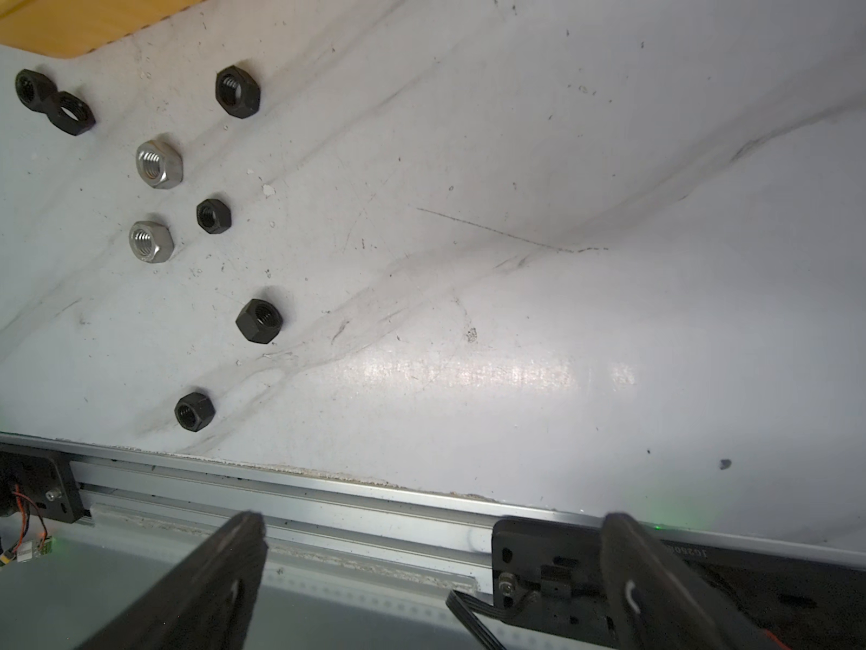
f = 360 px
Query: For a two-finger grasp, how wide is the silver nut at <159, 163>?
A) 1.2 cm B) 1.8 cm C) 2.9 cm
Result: C)
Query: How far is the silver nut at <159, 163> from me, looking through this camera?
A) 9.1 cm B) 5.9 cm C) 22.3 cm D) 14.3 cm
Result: C)
